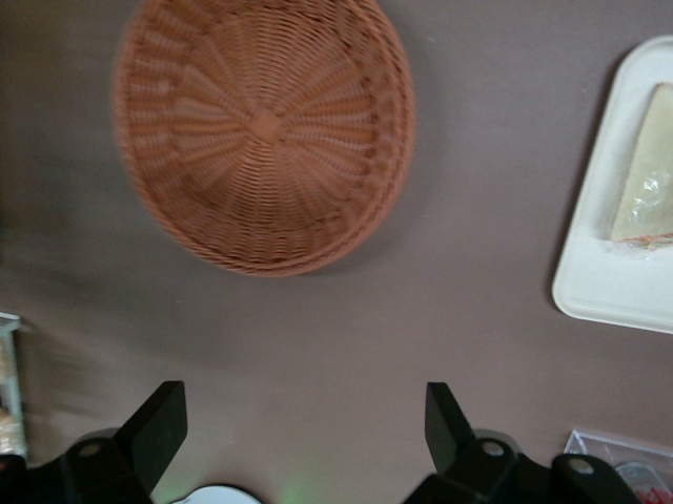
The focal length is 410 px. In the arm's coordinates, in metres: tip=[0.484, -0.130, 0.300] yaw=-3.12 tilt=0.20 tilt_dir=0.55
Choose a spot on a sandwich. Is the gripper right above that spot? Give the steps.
Sandwich: pixel (644, 201)
Where the gripper would land: (373, 234)
Offset right in the picture ≈ 0.261 m
Offset up in the picture ≈ 0.038 m
Picture right, in the arm's axes = (cos(yaw), sin(yaw)) = (cos(-3.12), sin(-3.12)) = (-1.000, -0.022)
Picture up, in the arm's axes = (-sin(yaw), cos(yaw)) = (0.022, -1.000)
Move = offset right × picture right + offset up × picture up = 0.261 × (-1.000, -0.022) + 0.038 × (0.022, -1.000) = (-0.260, -0.044) m
Goal = tip + move = (0.484, -0.130) + (-0.260, -0.044) = (0.224, -0.174) m
Distance to move = √((-0.260)² + (-0.044)²) = 0.264 m
Lined up (within 0.02 m)? 0.264 ≥ 0.02, so no
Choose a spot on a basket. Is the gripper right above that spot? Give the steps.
Basket: pixel (264, 130)
Where the gripper would land: (373, 234)
Offset right in the picture ≈ -0.112 m
Offset up in the picture ≈ 0.109 m
Picture right, in the arm's axes = (cos(yaw), sin(yaw)) = (cos(-3.12), sin(-3.12)) = (-1.000, -0.022)
Picture up, in the arm's axes = (-sin(yaw), cos(yaw)) = (0.022, -1.000)
Move = offset right × picture right + offset up × picture up = -0.112 × (-1.000, -0.022) + 0.109 × (0.022, -1.000) = (0.114, -0.107) m
Goal = tip + move = (0.484, -0.130) + (0.114, -0.107) = (0.598, -0.237) m
Distance to move = √(0.114² + (-0.107)²) = 0.156 m
Lined up (within 0.02 m)? 0.156 ≥ 0.02, so no
